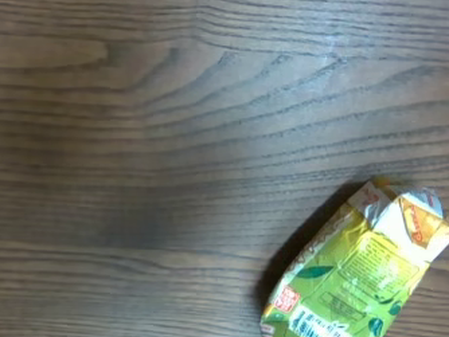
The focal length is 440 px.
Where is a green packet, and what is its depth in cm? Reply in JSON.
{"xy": [358, 287], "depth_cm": 24.3}
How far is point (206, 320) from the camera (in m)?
0.303
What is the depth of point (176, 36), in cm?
24.4
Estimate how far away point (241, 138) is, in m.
0.263
